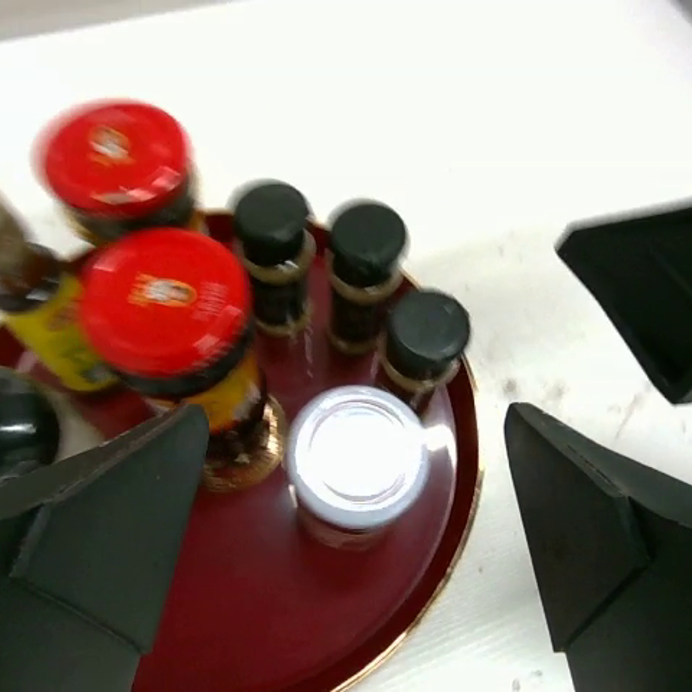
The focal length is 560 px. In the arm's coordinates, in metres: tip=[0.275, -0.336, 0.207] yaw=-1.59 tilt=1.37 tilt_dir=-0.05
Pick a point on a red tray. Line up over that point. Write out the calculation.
Red tray: pixel (271, 611)
Where the gripper would land: (332, 500)
Error right in the picture ≈ -0.026 m
Error up in the picture ≈ -0.038 m
Picture right, in the arm's axes = (cos(yaw), sin(yaw)) = (cos(-1.59), sin(-1.59)) = (-0.019, -1.000)
Picture up, in the arm's axes = (-sin(yaw), cos(yaw)) = (1.000, -0.019)
Move = error right * picture right + error up * picture up = -0.026 * (-0.019, -1.000) + (-0.038) * (1.000, -0.019) = (-0.038, 0.027) m
Goal = tip + move = (0.275, -0.336) + (-0.038, 0.027) = (0.237, -0.309) m
Distance to move = sqrt((-0.038)^2 + 0.027^2) = 0.047 m
Lined up already (within 0.02 m)? 0.047 >= 0.02, so no
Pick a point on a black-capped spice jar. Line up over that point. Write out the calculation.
Black-capped spice jar: pixel (368, 231)
Where the gripper would land: (332, 500)
Error right in the picture ≈ 0.013 m
Error up in the picture ≈ 0.128 m
Picture right, in the arm's axes = (cos(yaw), sin(yaw)) = (cos(-1.59), sin(-1.59)) = (-0.019, -1.000)
Picture up, in the arm's axes = (-sin(yaw), cos(yaw)) = (1.000, -0.019)
Move = error right * picture right + error up * picture up = 0.013 * (-0.019, -1.000) + 0.128 * (1.000, -0.019) = (0.128, -0.015) m
Goal = tip + move = (0.275, -0.336) + (0.128, -0.015) = (0.403, -0.351) m
Distance to move = sqrt(0.128^2 + (-0.015)^2) = 0.129 m
Lined up already (within 0.02 m)? 0.129 >= 0.02, so no
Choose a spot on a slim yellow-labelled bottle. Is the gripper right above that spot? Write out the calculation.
Slim yellow-labelled bottle: pixel (30, 287)
Where the gripper would land: (332, 500)
Error right in the picture ≈ -0.137 m
Error up in the picture ≈ 0.085 m
Picture right, in the arm's axes = (cos(yaw), sin(yaw)) = (cos(-1.59), sin(-1.59)) = (-0.019, -1.000)
Picture up, in the arm's axes = (-sin(yaw), cos(yaw)) = (1.000, -0.019)
Move = error right * picture right + error up * picture up = -0.137 * (-0.019, -1.000) + 0.085 * (1.000, -0.019) = (0.088, 0.135) m
Goal = tip + move = (0.275, -0.336) + (0.088, 0.135) = (0.363, -0.201) m
Distance to move = sqrt(0.088^2 + 0.135^2) = 0.161 m
Lined up (within 0.02 m)? 0.161 >= 0.02, so no
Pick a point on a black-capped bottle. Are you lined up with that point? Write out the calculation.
Black-capped bottle: pixel (271, 209)
Where the gripper would land: (332, 500)
Error right in the picture ≈ -0.036 m
Error up in the picture ≈ 0.138 m
Picture right, in the arm's axes = (cos(yaw), sin(yaw)) = (cos(-1.59), sin(-1.59)) = (-0.019, -1.000)
Picture up, in the arm's axes = (-sin(yaw), cos(yaw)) = (1.000, -0.019)
Move = error right * picture right + error up * picture up = -0.036 * (-0.019, -1.000) + 0.138 * (1.000, -0.019) = (0.139, 0.033) m
Goal = tip + move = (0.275, -0.336) + (0.139, 0.033) = (0.414, -0.303) m
Distance to move = sqrt(0.139^2 + 0.033^2) = 0.143 m
Lined up (within 0.02 m)? 0.143 >= 0.02, so no
